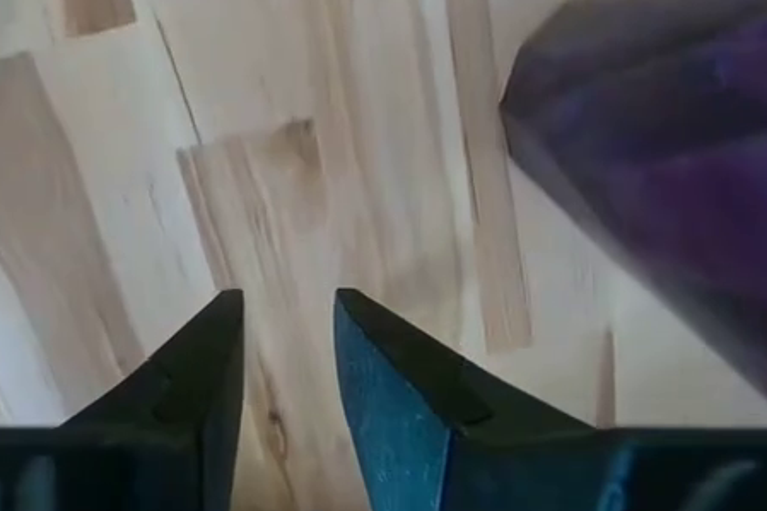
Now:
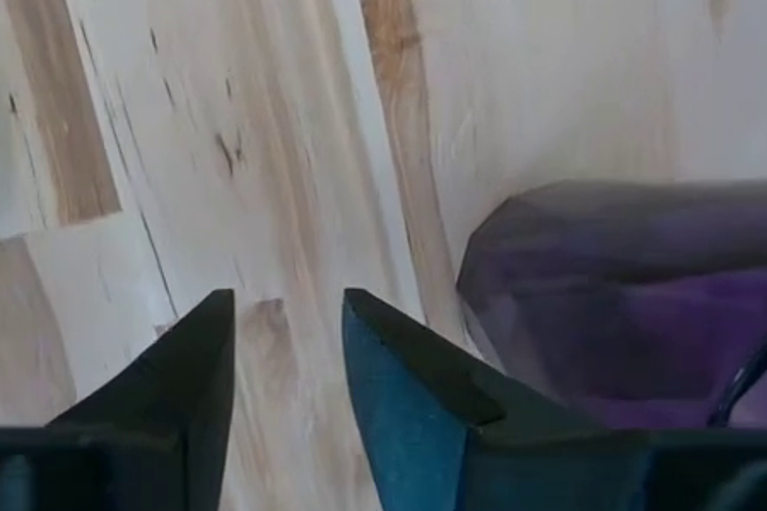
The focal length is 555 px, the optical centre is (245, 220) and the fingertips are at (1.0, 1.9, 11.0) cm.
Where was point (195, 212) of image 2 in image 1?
[218, 22]
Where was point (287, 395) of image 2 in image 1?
[315, 227]
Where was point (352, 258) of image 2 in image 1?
[389, 73]
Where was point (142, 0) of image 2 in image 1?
out of view
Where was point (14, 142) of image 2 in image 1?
out of view
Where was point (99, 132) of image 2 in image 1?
out of view
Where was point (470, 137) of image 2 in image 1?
out of view
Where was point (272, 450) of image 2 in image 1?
[297, 279]
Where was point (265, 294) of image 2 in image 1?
[294, 115]
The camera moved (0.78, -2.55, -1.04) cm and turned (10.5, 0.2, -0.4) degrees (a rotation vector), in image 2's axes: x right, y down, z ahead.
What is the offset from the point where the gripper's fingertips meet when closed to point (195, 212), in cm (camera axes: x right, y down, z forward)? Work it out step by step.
Match in image 1: (218, 22)
Lens distortion: small
Without the rotation = (218, 22) rotated by (-10.5, -0.2, 0.4) degrees = (218, 131)
Shift in y = 131 − 212 = -81 px
Pixels from centre = 131 − 220 = -89 px
Depth = (focal length × move down − pixels from centre × move ahead) / shift = (555 × (-2.55) − (-89) × (-1.04)) / (-81) = (-1415.25 − 92.56) / (-81) = -1507.81 / (-81) = 18.6 cm
Right of the camera = (x − centre x) × depth / focal length = (195 − 245) × 18.6 / 555 = -1.7 cm
Down from the camera = (y − centre y) × depth / focal length = (212 − 220) × 18.6 / 555 = -0.3 cm
Offset = (right, down, depth) − fingertips = (-1.7, -0.3, 18.6) − (1.0, 1.9, 11.0) = (-2.7, -2.2, 7.6) cm
Would closing now pinch that exact spot? no
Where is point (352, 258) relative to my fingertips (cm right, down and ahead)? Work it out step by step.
Match in image 1: (389, 73)
Lens distortion: small
Without the rotation = (389, 73) rotated by (-10.5, -0.2, 0.4) degrees = (383, 179)
Shift in y = 179 − 258 = -79 px
Pixels from centre = 179 − 220 = -41 px
Depth = (focal length × move down − pixels from centre × move ahead) / shift = (555 × (-2.55) − (-41) × (-1.04)) / (-79) = (-1415.25 − 42.64) / (-79) = -1457.89 / (-79) = 18.5 cm
Right of the camera = (x − centre x) × depth / focal length = (352 − 245) × 18.5 / 555 = 3.6 cm
Down from the camera = (y − centre y) × depth / focal length = (258 − 220) × 18.5 / 555 = 1.3 cm
Offset = (right, down, depth) − fingertips = (3.6, 1.3, 18.5) − (1.0, 1.9, 11.0) = (2.6, -0.6, 7.5) cm
Would closing now pinch that exact spot? no
